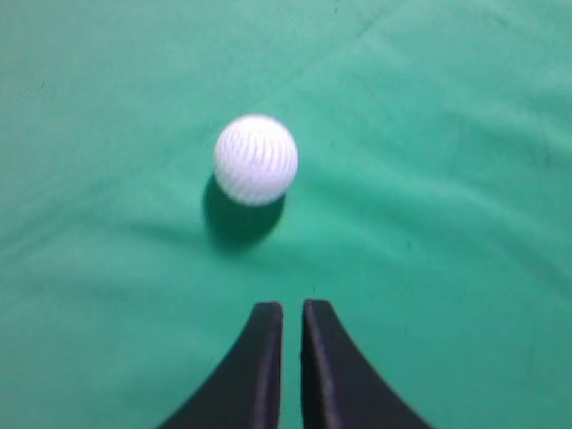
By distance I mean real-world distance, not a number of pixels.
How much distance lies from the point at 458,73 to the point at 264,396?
24.7 centimetres

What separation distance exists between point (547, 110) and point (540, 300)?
0.333ft

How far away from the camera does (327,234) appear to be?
0.267m

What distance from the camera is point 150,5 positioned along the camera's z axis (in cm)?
27.7

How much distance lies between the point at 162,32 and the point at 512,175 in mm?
200

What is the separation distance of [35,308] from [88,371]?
0.040 meters

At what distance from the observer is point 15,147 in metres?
0.264

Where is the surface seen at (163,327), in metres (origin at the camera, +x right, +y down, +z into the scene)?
(-0.060, 0.055, 0.258)

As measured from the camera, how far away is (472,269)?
0.269 metres

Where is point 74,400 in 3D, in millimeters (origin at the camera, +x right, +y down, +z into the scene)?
(-101, 89, 253)

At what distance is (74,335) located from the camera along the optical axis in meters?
0.256

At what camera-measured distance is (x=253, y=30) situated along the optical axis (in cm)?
27.8

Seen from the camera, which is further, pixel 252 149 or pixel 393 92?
pixel 393 92

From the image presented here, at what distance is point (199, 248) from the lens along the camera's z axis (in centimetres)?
26.3

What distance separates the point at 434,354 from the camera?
0.264m

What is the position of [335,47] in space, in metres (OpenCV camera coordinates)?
(0.027, -0.091, 0.280)

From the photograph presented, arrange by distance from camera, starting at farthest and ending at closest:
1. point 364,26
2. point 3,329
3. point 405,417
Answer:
point 364,26 > point 3,329 > point 405,417

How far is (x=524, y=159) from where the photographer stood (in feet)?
0.911

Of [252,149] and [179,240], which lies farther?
[179,240]

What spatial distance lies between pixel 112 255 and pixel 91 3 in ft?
0.439

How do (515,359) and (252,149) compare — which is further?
(515,359)

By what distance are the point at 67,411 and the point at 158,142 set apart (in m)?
0.138

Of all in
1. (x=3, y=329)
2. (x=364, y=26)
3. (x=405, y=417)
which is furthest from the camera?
(x=364, y=26)
